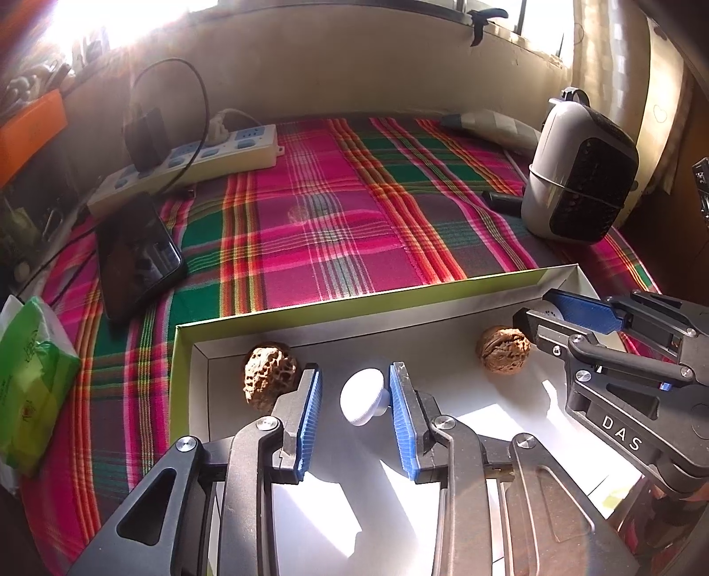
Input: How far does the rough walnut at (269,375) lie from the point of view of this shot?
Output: 103 millimetres
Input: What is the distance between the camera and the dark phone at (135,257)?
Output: 164 millimetres
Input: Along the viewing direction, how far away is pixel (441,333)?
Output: 147 millimetres
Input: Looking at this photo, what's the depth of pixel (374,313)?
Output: 129 millimetres
